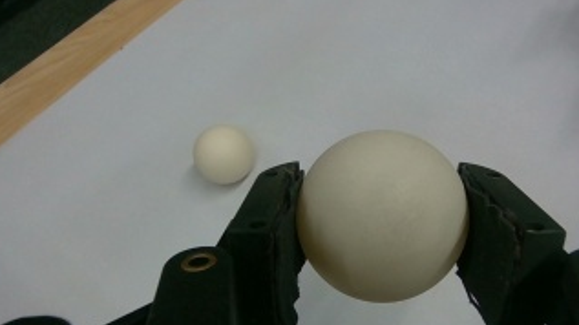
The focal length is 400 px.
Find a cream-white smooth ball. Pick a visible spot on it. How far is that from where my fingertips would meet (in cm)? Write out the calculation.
Where the fingertips would meet: at (375, 209), depth ≈ 11.4 cm
Cream-white smooth ball: at (223, 150), depth ≈ 25.4 cm
Ahead = object depth - fingertip depth = 25.4 - 11.4 = 14.0 cm
Right of the fingertips ≈ -8.5 cm
Down from the fingertips ≈ -2.8 cm
Distance = sqrt(ahead^2 + right^2 + down^2) = sqrt(14.0^2 + (-8.5)^2 + (-2.8)^2) = 16.6 cm
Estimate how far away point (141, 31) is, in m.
0.373
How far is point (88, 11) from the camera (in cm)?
145.7
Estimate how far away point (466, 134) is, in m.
0.290
